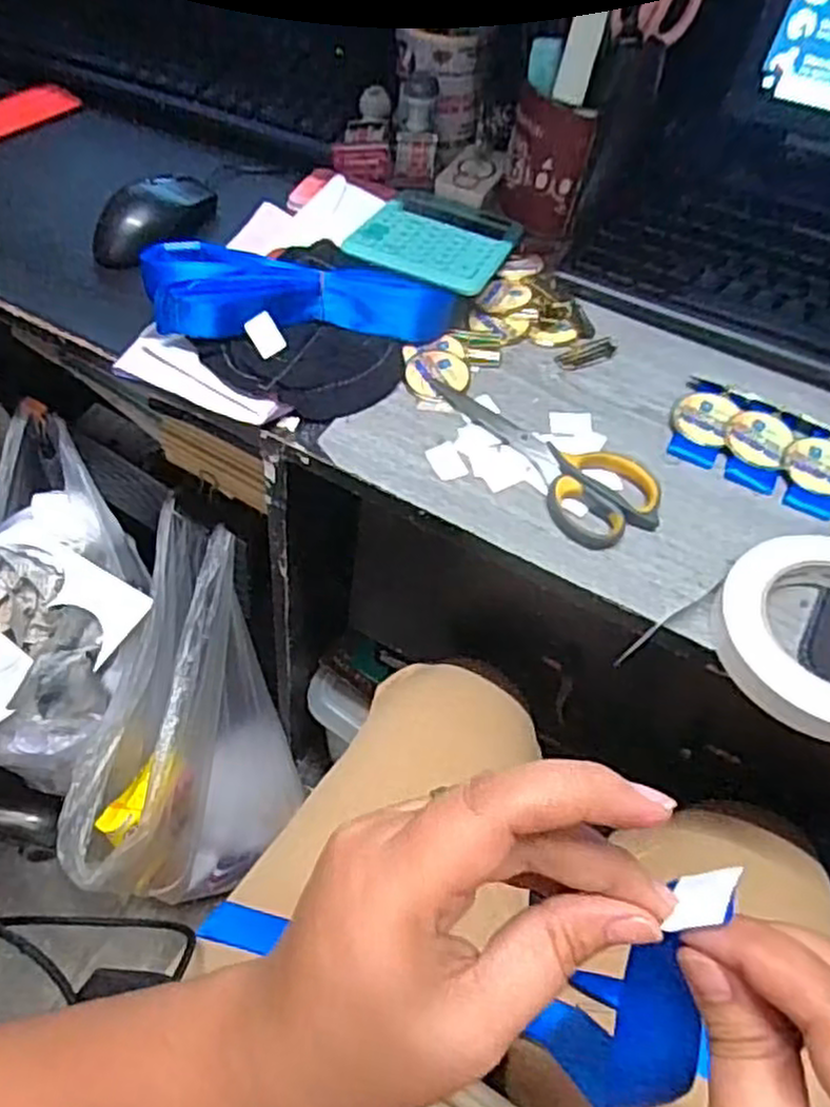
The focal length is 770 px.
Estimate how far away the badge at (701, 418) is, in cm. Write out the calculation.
Edge pixels: (717, 384), (689, 462)
Real size ≈ 5.3 cm
Size in the image = √((717 - 689)² + (462 - 384)²) = 83 px
Distance = focal length × real size / size in the image = 770 × 5.3 / 83 = 49.2 cm
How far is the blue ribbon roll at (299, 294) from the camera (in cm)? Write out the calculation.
Edge pixels: (144, 290), (453, 294)
Real size ≈ 21.2 cm
Size in the image = √((453 - 144)² + (294 - 290)²) = 309 px
Distance = focal length × real size / size in the image = 770 × 21.2 / 309 = 52.8 cm
